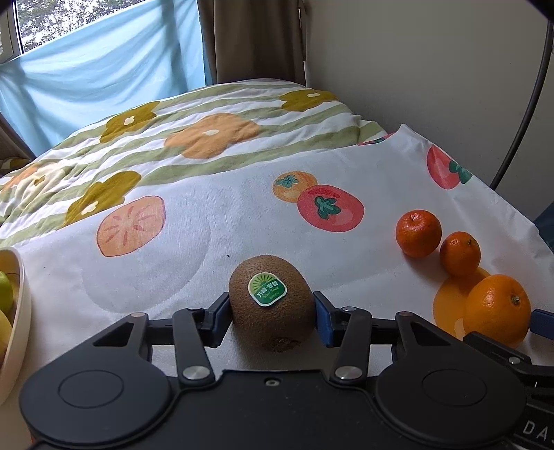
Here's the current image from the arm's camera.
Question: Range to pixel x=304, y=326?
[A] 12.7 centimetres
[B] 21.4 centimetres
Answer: [A] 12.7 centimetres

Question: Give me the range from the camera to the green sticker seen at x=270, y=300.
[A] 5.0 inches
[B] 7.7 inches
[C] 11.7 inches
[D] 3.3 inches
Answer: [A] 5.0 inches

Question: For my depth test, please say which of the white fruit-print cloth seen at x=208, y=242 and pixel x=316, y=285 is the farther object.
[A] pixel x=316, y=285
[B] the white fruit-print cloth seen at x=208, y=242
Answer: [B] the white fruit-print cloth seen at x=208, y=242

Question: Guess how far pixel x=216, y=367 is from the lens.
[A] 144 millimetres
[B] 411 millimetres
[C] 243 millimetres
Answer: [A] 144 millimetres

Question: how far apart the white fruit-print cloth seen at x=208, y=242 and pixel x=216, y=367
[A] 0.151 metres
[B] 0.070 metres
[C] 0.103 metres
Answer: [C] 0.103 metres

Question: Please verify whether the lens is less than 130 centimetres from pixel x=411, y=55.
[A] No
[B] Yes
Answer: [B] Yes

